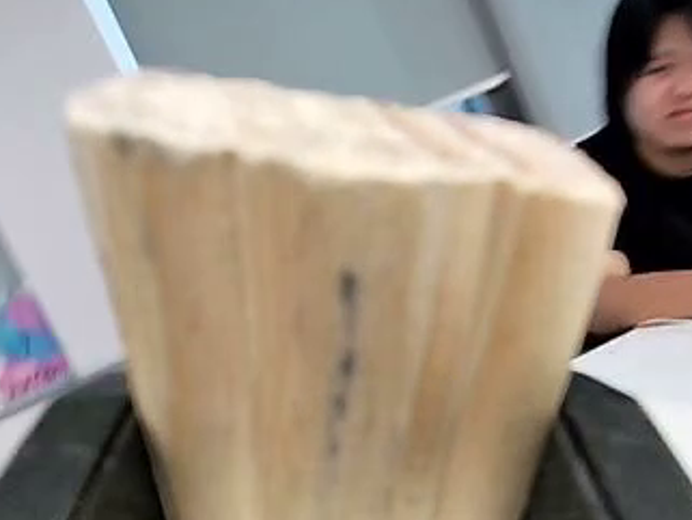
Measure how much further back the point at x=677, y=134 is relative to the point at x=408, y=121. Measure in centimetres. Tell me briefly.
Approximately 89.0cm.
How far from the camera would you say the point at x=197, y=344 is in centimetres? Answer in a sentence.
It's roughly 6.2cm from the lens.
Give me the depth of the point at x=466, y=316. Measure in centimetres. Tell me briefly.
Maybe 6.2cm.
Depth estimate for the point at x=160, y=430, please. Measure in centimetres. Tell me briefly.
6.7cm from the camera.
